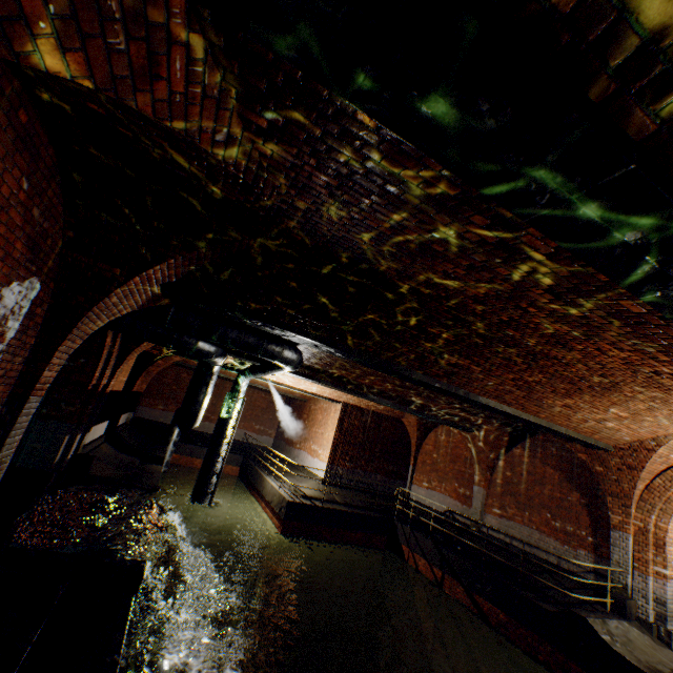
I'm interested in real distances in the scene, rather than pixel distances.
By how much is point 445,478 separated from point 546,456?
5.07 m

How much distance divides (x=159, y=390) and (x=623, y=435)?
23658 mm

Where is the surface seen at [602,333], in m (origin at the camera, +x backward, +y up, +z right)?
(-3.88, 0.03, 3.06)

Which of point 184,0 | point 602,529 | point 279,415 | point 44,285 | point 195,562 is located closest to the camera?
point 184,0

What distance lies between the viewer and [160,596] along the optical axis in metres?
12.5

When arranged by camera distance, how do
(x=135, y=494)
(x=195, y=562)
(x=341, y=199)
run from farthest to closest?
(x=195, y=562) → (x=135, y=494) → (x=341, y=199)

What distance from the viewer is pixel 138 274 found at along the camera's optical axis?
4.54 m

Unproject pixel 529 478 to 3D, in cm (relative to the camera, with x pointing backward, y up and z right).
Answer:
(-1242, -526, 712)

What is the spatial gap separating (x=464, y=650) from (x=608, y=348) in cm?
1100

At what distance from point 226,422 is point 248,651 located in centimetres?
777

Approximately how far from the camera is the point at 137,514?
7.78 metres

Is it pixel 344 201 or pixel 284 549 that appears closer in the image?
pixel 344 201

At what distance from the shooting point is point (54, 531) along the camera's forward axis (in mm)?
6305

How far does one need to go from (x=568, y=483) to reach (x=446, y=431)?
6067 millimetres

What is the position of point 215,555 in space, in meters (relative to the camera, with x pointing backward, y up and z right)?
(-17.56, -11.44, -6.34)

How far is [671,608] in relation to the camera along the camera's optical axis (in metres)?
8.47

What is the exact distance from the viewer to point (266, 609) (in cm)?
1211

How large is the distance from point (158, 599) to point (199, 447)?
9045mm

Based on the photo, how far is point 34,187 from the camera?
10.7 feet

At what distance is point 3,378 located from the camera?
13.2 feet

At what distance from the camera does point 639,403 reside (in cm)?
635

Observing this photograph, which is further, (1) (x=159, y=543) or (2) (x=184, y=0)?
(1) (x=159, y=543)

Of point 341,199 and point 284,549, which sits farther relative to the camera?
point 284,549
